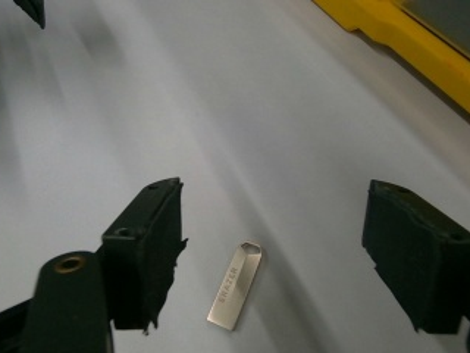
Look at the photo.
Tell me how wide the silver USB stick is. I need it in cm.
Answer: Around 1.2 cm
Guess the length of the silver USB stick. I need it in cm.
Answer: Around 3.8 cm
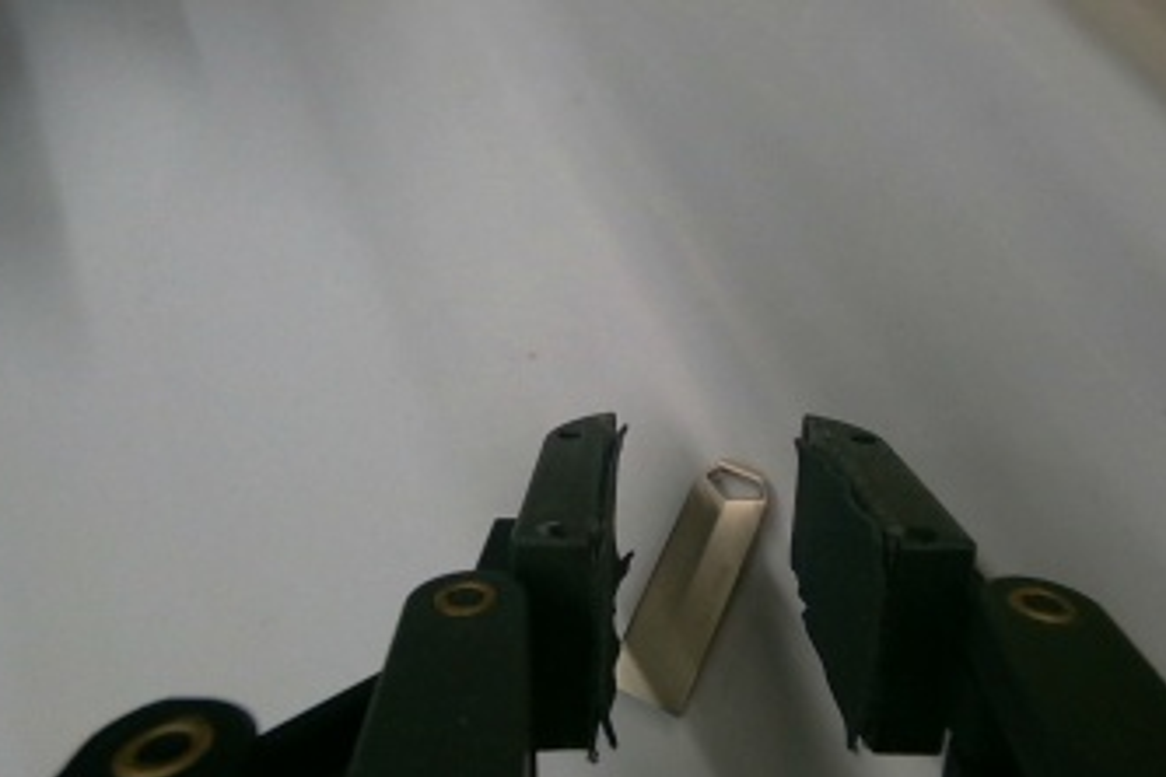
Tell me how wide the small flat silver metal stick is. I need it in cm.
Answer: Around 1.2 cm
Guess the length of the small flat silver metal stick. I need it in cm.
Answer: Around 3.8 cm
